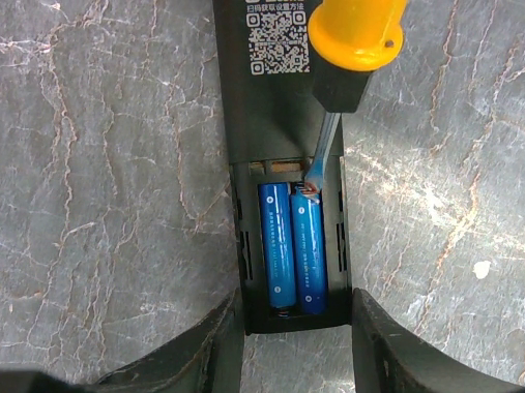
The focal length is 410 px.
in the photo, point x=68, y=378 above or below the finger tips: Below.
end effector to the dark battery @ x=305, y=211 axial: 17 millimeters.
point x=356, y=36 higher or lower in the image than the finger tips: Higher.
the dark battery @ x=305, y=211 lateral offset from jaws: 3 millimeters to the right.
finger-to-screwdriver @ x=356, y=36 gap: 96 millimeters.
